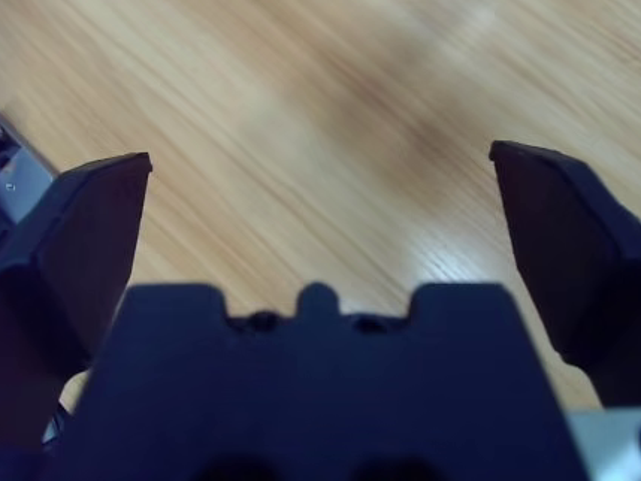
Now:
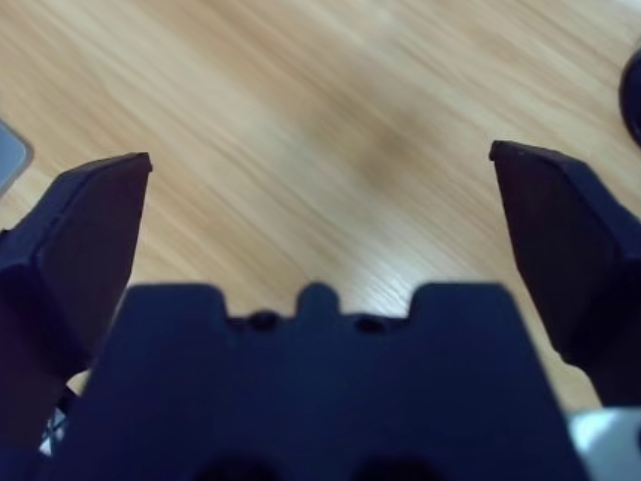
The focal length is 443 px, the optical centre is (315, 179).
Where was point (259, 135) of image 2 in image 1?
[318, 171]
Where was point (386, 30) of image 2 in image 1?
[488, 38]
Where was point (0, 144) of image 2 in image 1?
[26, 172]
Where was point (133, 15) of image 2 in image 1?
[171, 18]
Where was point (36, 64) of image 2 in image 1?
[64, 77]
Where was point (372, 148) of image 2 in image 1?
[462, 196]
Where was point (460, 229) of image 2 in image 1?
hidden
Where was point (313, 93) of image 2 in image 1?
[387, 120]
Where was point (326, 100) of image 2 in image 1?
[404, 131]
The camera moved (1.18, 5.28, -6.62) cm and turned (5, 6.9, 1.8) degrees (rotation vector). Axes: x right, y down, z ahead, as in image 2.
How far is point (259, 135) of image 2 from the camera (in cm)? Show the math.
Same point in image 1: (318, 171)
Lens distortion: small
Without the rotation = (318, 171) rotated by (-5, -6.9, -1.8) degrees = (265, 211)
Parallax in y = 211 - 135 = 76 px
Pixels from centre = 211 - 179 = 32 px
Depth = (focal length * move down - pixels from centre * move ahead) / parallax = (443 * 5.28 - 32 * (-6.62)) / 76 = (2339.04 - (-211.84)) / 76 = 2550.88 / 76 = 33.6 cm
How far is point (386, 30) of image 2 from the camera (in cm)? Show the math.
Same point in image 1: (488, 38)
Lens distortion: small
Without the rotation = (488, 38) rotated by (-5, -6.9, -1.8) degrees = (422, 80)
Parallax in y = 80 - 30 = 50 px
Pixels from centre = 80 - 179 = -99 px
Depth = (focal length * move down - pixels from centre * move ahead) / parallax = (443 * 5.28 - (-99) * (-6.62)) / 50 = (2339.04 - 655.38) / 50 = 1683.66 / 50 = 33.7 cm
